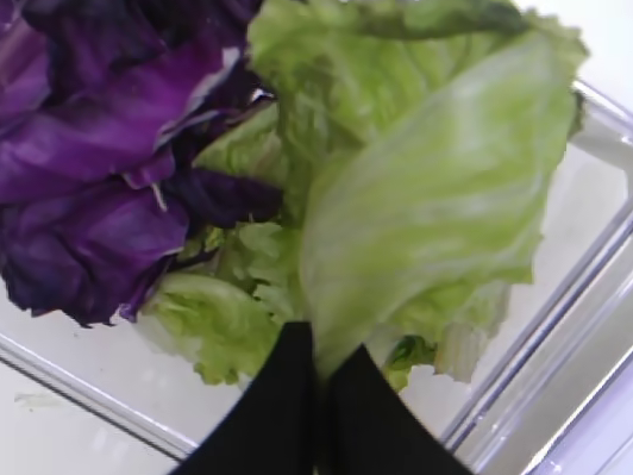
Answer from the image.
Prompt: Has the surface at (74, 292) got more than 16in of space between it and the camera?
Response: No

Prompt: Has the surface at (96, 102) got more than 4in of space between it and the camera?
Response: Yes

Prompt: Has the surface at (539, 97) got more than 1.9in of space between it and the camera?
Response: Yes

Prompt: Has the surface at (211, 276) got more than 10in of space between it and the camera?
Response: No

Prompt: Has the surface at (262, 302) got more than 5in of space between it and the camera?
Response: Yes

